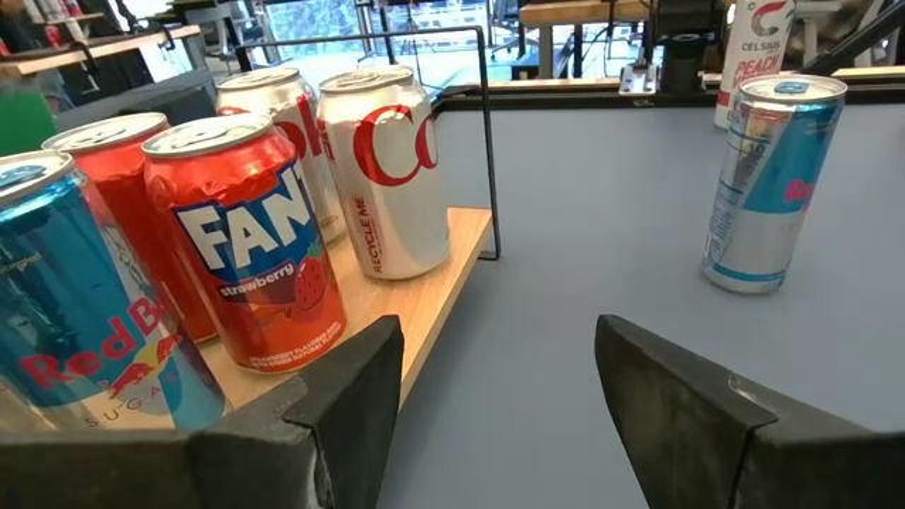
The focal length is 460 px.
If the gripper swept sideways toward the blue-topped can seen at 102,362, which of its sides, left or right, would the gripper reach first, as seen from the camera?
right

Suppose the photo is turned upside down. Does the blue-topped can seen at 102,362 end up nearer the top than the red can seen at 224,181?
yes

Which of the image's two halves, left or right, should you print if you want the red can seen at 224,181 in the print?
left

